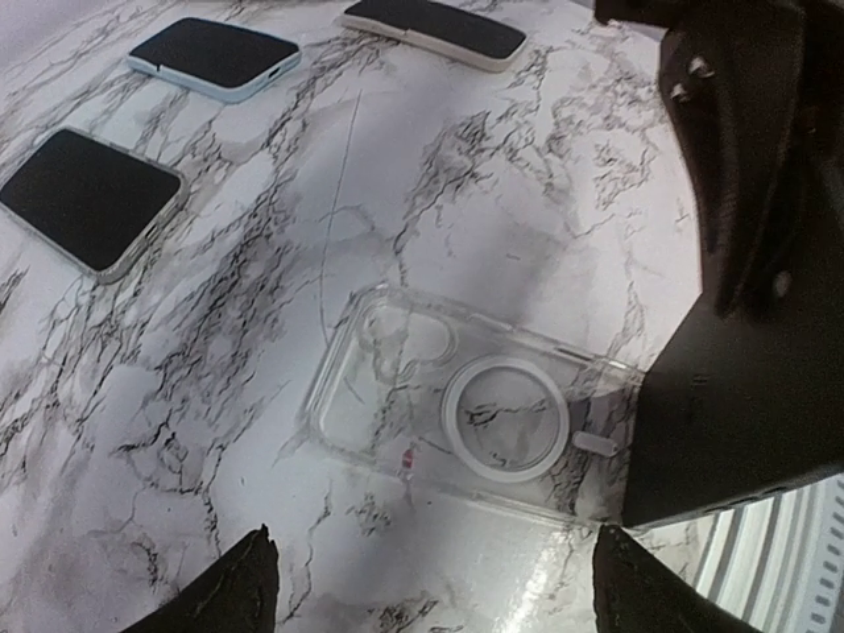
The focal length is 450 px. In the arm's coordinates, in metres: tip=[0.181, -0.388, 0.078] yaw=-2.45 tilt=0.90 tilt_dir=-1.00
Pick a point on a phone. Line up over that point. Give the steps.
Phone: at (89, 197)
Going straight down, the gripper lands at: (409, 548)
Gap right in the image ~ -0.187 m
Gap up in the image ~ 0.163 m
Image right, in the arm's axes = (cos(yaw), sin(yaw)) = (cos(-2.45), sin(-2.45)) = (-0.770, -0.638)
Image up, in the arm's axes = (-sin(yaw), cos(yaw)) = (0.638, -0.770)
Move = gap right * image right + gap up * image up = -0.187 * (-0.770, -0.638) + 0.163 * (0.638, -0.770) = (0.248, -0.006) m
Goal = tip + move = (0.181, -0.388) + (0.248, -0.006) = (0.429, -0.394) m
Length of the move = sqrt(0.248**2 + (-0.006)**2) = 0.248 m
Lined up already (within 0.02 m)? 0.248 >= 0.02, so no
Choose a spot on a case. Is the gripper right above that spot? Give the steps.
Case: at (414, 359)
Going straight down, the gripper lands at: (409, 548)
Gap right in the image ~ 0.003 m
Gap up in the image ~ 0.078 m
Image right, in the arm's axes = (cos(yaw), sin(yaw)) = (cos(-2.45), sin(-2.45)) = (-0.770, -0.638)
Image up, in the arm's axes = (-sin(yaw), cos(yaw)) = (0.638, -0.770)
Move = gap right * image right + gap up * image up = 0.003 * (-0.770, -0.638) + 0.078 * (0.638, -0.770) = (0.047, -0.062) m
Goal = tip + move = (0.181, -0.388) + (0.047, -0.062) = (0.228, -0.450) m
Length of the move = sqrt(0.047**2 + (-0.062)**2) = 0.078 m
Lined up (within 0.02 m)? 0.078 >= 0.02, so no
